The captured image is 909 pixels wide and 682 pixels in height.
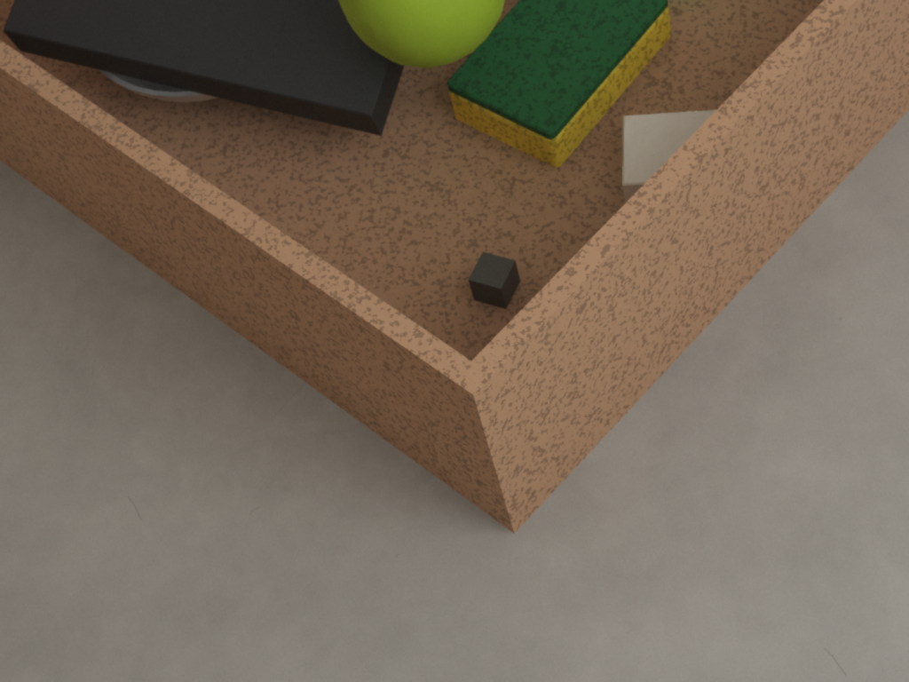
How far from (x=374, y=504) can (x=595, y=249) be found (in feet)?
0.57

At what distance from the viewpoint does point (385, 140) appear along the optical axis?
3.564 feet

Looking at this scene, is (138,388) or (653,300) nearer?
(653,300)

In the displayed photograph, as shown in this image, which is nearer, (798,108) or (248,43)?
(798,108)

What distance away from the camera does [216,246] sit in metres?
0.96

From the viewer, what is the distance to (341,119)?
105.1cm

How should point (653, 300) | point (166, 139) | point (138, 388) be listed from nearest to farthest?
1. point (653, 300)
2. point (138, 388)
3. point (166, 139)

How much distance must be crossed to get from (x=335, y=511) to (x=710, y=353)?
19.2 cm

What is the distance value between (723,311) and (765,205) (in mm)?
57

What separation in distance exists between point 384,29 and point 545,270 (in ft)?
0.47

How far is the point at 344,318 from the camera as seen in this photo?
0.90m

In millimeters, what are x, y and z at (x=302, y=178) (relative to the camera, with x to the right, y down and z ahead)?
(-79, -84, 1081)

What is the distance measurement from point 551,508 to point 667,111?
0.766 ft

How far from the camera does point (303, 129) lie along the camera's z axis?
1.10 metres

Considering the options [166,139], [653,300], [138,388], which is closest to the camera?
[653,300]

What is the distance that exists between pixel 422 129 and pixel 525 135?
0.06 m

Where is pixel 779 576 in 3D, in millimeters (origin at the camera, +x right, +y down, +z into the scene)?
(143, 104, 916)

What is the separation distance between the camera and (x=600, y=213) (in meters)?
1.04

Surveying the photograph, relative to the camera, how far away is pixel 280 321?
97.1 centimetres

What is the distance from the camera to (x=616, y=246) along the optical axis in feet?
2.89

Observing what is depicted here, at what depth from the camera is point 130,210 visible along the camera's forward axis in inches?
39.97

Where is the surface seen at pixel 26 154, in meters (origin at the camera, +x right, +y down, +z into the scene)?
(-0.222, -0.097, 1.078)

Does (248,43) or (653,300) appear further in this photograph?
(248,43)
